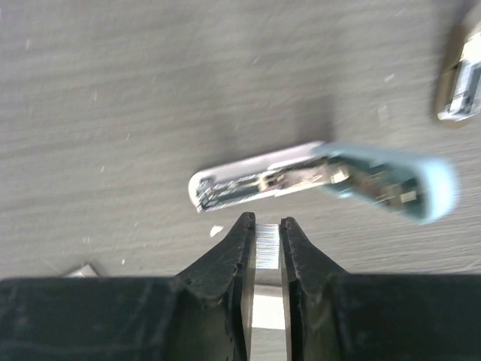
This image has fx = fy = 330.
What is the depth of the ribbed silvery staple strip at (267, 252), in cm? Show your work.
True size ≈ 2.0 cm
Opposite edges: (267, 224), (267, 268)
Size in pixels = 268 − 224 = 44 px
Depth = focal length × true size / size in pixels = 330 × 2.0 / 44 = 15.0 cm
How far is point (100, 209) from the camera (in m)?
0.25
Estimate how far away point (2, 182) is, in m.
0.25
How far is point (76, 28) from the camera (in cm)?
21.8
